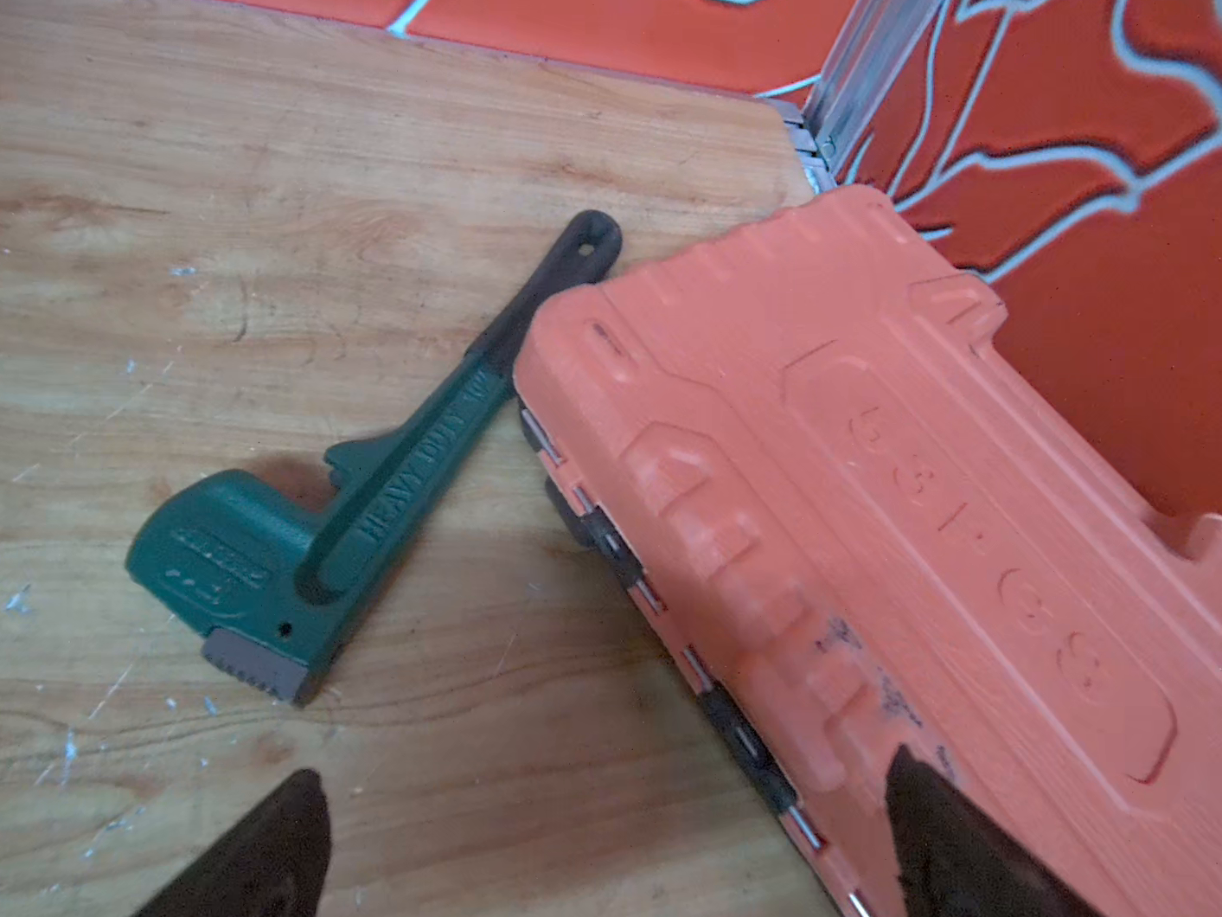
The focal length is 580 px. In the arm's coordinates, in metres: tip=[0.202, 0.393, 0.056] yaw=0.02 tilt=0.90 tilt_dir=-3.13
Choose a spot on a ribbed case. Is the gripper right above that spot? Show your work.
Ribbed case: pixel (966, 544)
Where the gripper would land: (1080, 437)
Error right in the picture ≈ -0.001 m
Error up in the picture ≈ -0.012 m
Picture right, in the arm's axes = (cos(yaw), sin(yaw)) = (cos(0.02), sin(0.02)) = (1.000, 0.020)
Picture up, in the arm's axes = (-sin(yaw), cos(yaw)) = (-0.020, 1.000)
Move = error right × picture right + error up × picture up = -0.001 × (1.000, 0.020) + (-0.012) × (-0.020, 1.000) = (-0.001, -0.012) m
Goal = tip + move = (0.202, 0.393) + (-0.001, -0.012) = (0.201, 0.381) m
Distance to move = √((-0.001)² + (-0.012)²) = 0.012 m
Lined up (within 0.02 m)? 0.012 < 0.02, so yes
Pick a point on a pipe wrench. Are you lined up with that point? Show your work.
Pipe wrench: pixel (300, 534)
Where the gripper would land: (1080, 437)
Error right in the picture ≈ -0.114 m
Error up in the picture ≈ -0.003 m
Picture right, in the arm's axes = (cos(yaw), sin(yaw)) = (cos(0.02), sin(0.02)) = (1.000, 0.020)
Picture up, in the arm's axes = (-sin(yaw), cos(yaw)) = (-0.020, 1.000)
Move = error right × picture right + error up × picture up = -0.114 × (1.000, 0.020) + (-0.003) × (-0.020, 1.000) = (-0.114, -0.005) m
Goal = tip + move = (0.202, 0.393) + (-0.114, -0.005) = (0.088, 0.388) m
Distance to move = √((-0.114)² + (-0.005)²) = 0.114 m
Lined up (within 0.02 m)? 0.114 ≥ 0.02, so no
